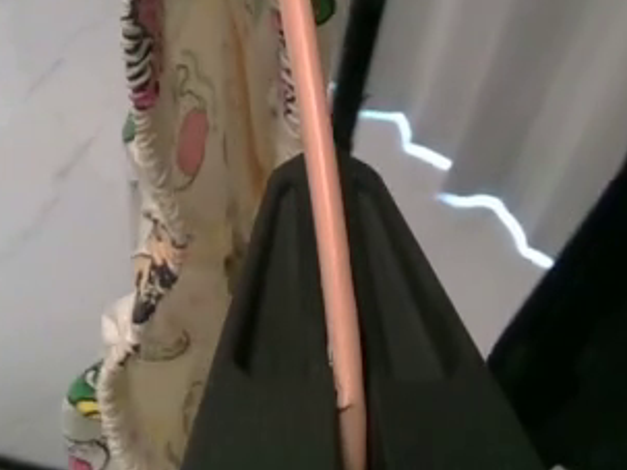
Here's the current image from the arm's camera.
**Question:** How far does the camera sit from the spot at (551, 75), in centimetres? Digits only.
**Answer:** 140.0

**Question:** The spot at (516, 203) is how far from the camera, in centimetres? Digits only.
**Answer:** 160.5

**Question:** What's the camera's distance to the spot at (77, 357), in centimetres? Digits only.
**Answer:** 120.9

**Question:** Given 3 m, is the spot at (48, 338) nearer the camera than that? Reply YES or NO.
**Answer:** YES

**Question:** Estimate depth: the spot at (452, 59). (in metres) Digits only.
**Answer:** 1.560

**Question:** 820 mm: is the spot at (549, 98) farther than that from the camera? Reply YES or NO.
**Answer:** YES

